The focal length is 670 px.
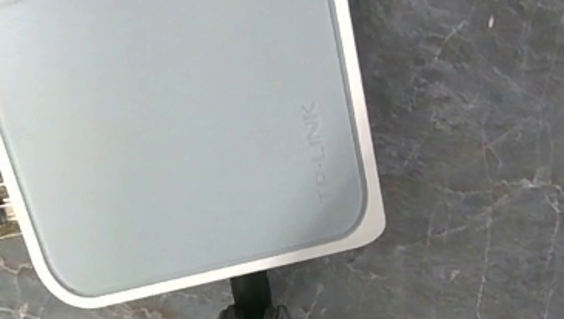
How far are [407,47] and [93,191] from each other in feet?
0.241

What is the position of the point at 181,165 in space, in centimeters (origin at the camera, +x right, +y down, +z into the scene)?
(-1.9, 0.1, 12.4)

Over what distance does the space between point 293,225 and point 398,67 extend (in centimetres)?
4.5

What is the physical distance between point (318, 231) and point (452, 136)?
0.044 m

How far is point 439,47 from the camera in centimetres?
14.9

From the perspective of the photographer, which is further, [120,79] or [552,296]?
[552,296]

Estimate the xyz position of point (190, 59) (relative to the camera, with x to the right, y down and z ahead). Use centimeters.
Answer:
(-1.6, -1.7, 12.0)

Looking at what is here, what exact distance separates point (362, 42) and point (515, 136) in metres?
0.041

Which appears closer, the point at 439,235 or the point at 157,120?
the point at 157,120

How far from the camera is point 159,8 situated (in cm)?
11.8

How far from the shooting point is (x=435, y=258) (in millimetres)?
158

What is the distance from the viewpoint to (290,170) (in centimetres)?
12.5

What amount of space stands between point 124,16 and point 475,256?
97mm

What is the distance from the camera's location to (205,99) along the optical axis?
0.399ft

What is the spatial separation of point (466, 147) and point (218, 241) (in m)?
0.063

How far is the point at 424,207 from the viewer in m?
0.155

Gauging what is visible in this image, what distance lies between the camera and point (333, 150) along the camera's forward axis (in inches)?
4.93

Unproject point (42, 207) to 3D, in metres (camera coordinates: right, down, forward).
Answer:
(-0.045, 0.009, 0.123)

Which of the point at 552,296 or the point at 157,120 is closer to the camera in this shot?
the point at 157,120

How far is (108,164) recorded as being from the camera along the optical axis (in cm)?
12.2

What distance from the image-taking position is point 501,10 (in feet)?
0.489
